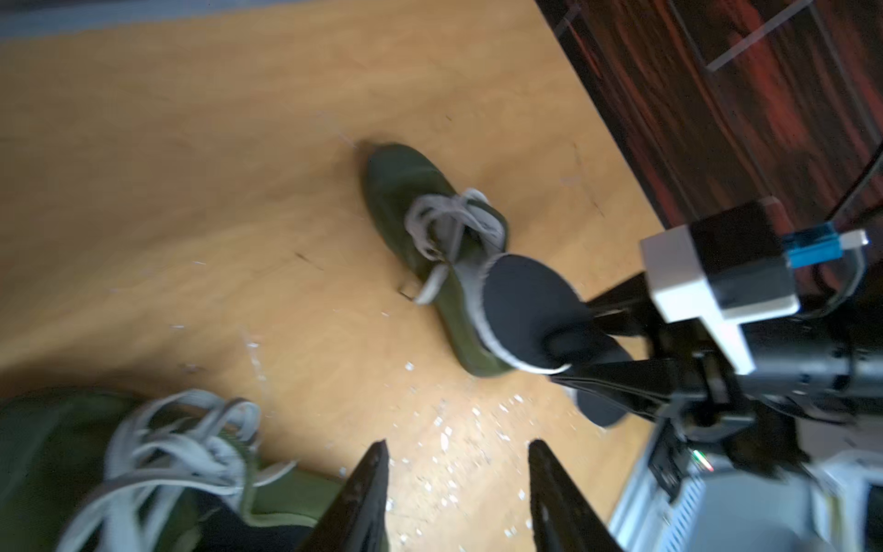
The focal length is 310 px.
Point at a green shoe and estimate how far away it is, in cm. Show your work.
Location: (443, 231)
Edges: (414, 274), (507, 226)
Size in the image = √((507 − 414)² + (274 − 226)²) = 105 px
Real size ≈ 10.0 cm
Depth = focal length × real size ÷ size in the image = 310 × 10.0 ÷ 105 = 29.5 cm
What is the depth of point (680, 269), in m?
0.141
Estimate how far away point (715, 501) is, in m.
0.503
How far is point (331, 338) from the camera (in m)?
0.297
